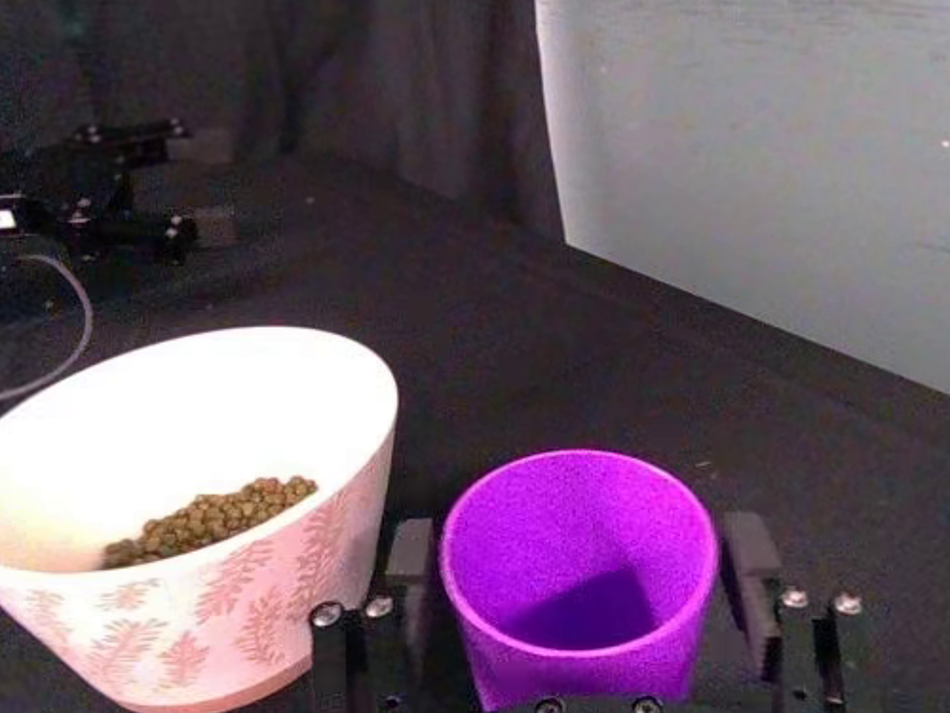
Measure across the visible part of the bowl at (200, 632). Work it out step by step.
Real size ≈ 13.0 cm
Opposite edges: (55, 652), (330, 333)
Size in the image = sqrt((330 - 55)^2 + (652 - 333)^2) = 421 px
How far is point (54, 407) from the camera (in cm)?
26.0
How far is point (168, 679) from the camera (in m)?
0.202
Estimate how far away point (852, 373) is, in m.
0.374
